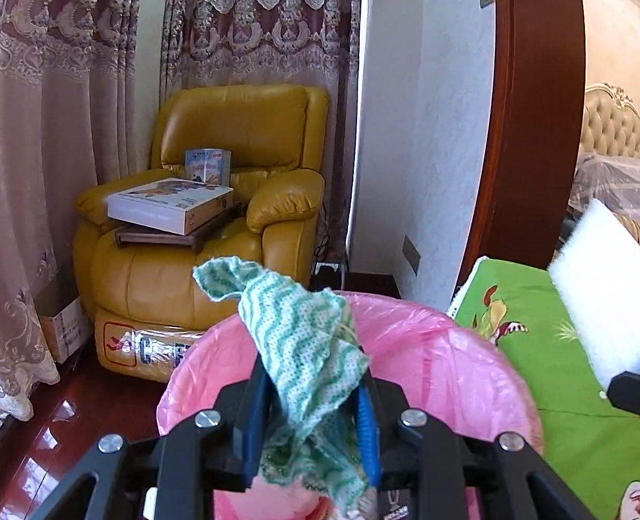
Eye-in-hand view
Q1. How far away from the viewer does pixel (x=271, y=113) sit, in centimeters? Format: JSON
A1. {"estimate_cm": 134.3}

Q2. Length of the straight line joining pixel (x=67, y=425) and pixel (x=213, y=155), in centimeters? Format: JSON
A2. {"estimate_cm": 116.5}

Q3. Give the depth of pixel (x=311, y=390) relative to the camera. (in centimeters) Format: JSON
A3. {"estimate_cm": 8.6}

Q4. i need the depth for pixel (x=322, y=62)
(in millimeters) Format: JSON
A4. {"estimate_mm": 1464}

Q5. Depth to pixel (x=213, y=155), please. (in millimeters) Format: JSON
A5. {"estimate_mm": 1204}

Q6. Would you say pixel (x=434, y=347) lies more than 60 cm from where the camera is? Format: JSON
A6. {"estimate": false}

